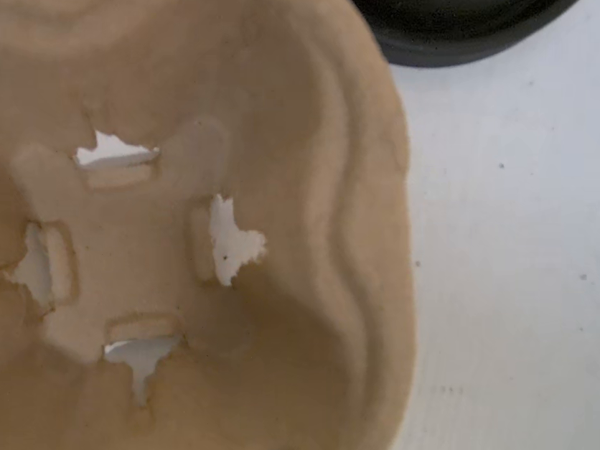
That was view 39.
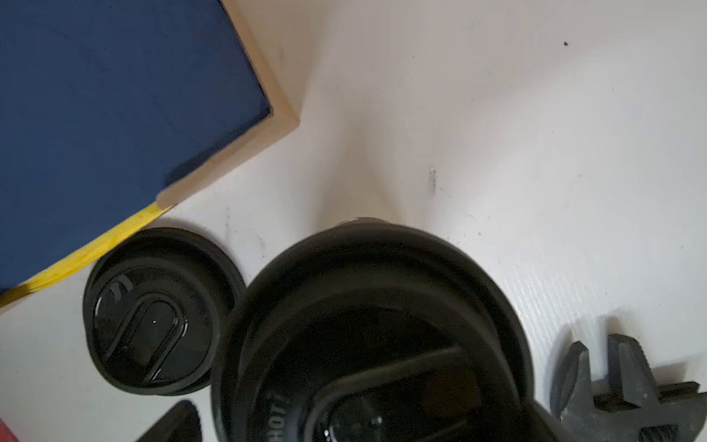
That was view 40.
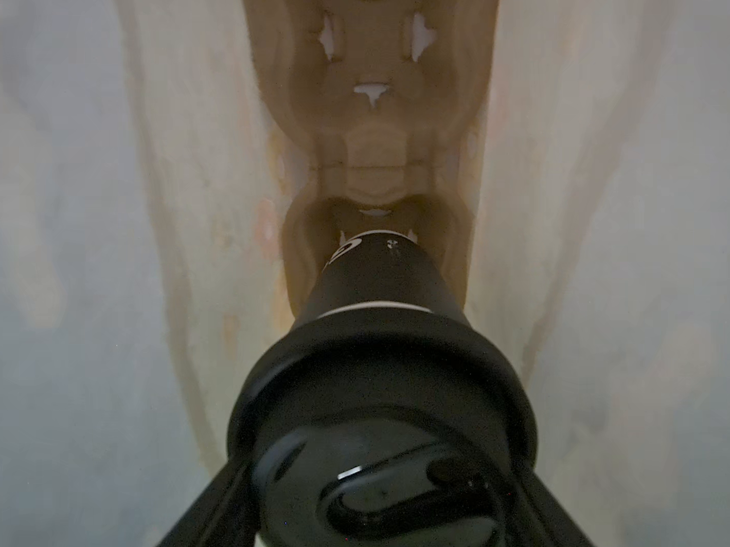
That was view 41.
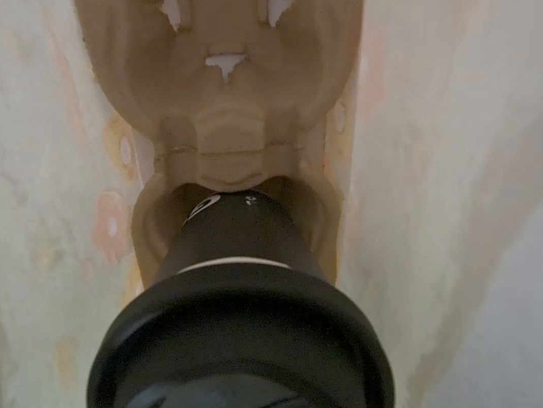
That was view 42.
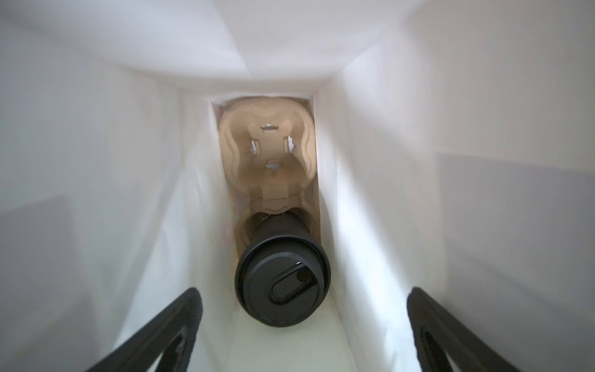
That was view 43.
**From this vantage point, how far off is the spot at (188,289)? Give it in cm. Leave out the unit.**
8.7

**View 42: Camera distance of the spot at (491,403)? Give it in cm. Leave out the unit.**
23.2

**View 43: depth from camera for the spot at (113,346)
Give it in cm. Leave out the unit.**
10.0

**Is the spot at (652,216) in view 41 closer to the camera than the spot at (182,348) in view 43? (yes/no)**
No

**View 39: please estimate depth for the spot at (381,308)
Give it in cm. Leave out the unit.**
8.1

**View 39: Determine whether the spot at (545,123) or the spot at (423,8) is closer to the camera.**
spot at (423,8)

